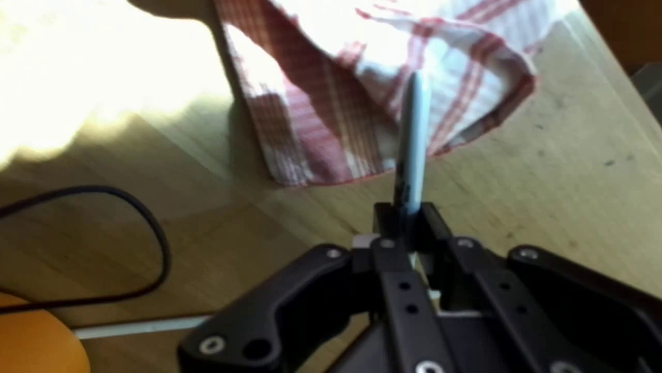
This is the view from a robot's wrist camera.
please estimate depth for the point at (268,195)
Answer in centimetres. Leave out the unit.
21.5
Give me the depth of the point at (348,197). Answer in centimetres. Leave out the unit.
21.8
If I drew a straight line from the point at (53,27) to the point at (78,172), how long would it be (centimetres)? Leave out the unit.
7.2
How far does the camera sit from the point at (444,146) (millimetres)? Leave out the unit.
195
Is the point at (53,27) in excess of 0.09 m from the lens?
Yes
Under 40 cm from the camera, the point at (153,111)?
Yes
